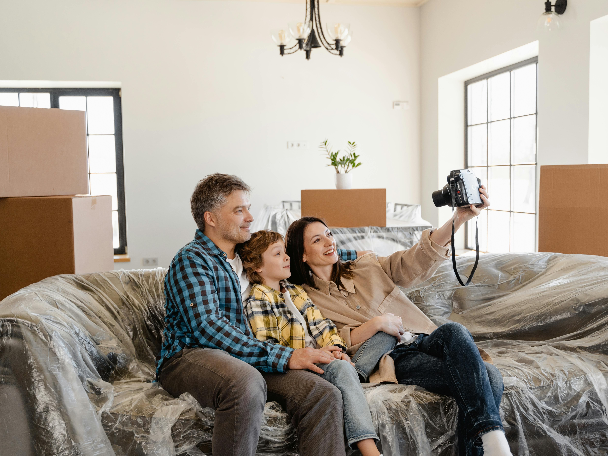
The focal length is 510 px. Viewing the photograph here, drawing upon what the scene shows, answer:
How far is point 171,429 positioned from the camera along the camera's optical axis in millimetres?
1290

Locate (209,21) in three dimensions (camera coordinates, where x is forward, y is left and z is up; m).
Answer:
(4.29, 0.79, 1.72)

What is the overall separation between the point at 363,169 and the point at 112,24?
242 centimetres

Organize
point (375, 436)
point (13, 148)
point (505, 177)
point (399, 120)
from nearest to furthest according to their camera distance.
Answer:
point (375, 436) < point (13, 148) < point (505, 177) < point (399, 120)

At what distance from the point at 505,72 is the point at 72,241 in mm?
3231

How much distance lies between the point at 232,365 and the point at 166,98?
3.46 meters

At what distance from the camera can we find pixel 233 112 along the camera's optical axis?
173 inches

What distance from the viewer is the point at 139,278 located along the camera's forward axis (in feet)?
6.02

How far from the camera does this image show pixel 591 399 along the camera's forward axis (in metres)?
1.42

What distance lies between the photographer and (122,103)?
422cm

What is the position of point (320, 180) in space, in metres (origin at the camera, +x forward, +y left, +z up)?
(4.58, -0.15, 0.43)

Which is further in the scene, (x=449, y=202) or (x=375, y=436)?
(x=449, y=202)

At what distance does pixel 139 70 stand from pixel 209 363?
11.6 feet

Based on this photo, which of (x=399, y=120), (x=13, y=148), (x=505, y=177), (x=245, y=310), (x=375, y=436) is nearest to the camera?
(x=375, y=436)

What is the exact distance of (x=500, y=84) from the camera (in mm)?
3844

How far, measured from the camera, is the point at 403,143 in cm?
471

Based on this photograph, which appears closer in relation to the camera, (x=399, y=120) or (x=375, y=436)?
(x=375, y=436)

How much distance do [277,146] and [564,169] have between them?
113 inches

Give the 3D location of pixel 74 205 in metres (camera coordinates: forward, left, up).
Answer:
(1.79, 0.80, 0.08)

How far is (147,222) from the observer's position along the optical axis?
172 inches

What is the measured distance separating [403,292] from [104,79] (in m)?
3.30

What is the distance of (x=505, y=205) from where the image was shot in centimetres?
381

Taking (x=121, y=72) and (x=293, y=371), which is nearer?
(x=293, y=371)
